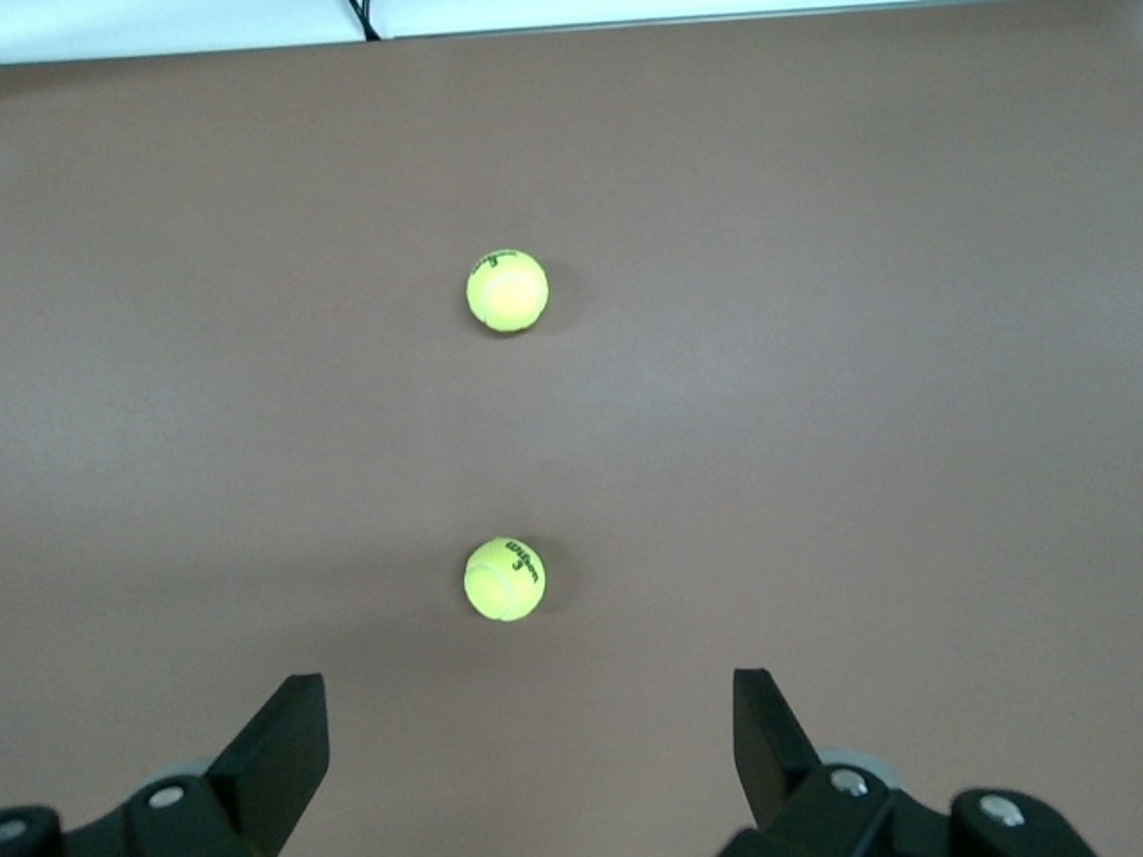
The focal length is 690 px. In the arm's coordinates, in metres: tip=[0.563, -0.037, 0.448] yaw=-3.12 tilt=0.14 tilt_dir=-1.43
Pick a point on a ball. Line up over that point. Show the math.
Ball: at (506, 579)
Where the gripper would land: (568, 509)
Gap right in the image ~ -0.050 m
Gap up in the image ~ -0.051 m
Image right, in the arm's axes = (cos(yaw), sin(yaw)) = (cos(-3.12), sin(-3.12)) = (-1.000, -0.022)
Image up, in the arm's axes = (-sin(yaw), cos(yaw)) = (0.022, -1.000)
Move = gap right * image right + gap up * image up = -0.050 * (-1.000, -0.022) + (-0.051) * (0.022, -1.000) = (0.049, 0.052) m
Target = tip + move = (0.563, -0.037) + (0.049, 0.052) = (0.612, 0.015) m
Distance to move = sqrt(0.049**2 + 0.052**2) = 0.071 m
Lined up before the move (within 0.02 m)? 0.071 >= 0.02, so no
